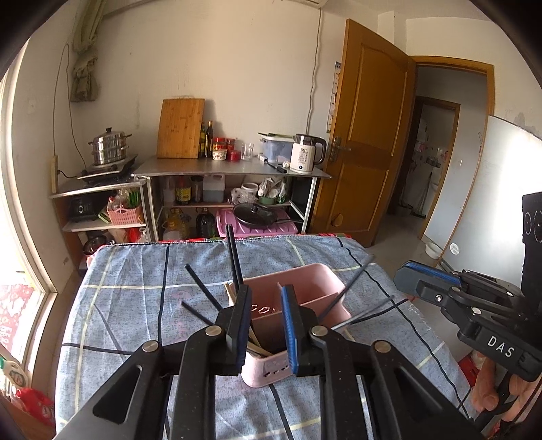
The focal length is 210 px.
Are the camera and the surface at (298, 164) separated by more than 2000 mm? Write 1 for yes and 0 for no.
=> 0
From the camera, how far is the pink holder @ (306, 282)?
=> About 302 mm
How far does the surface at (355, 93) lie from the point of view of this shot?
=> About 1085 mm
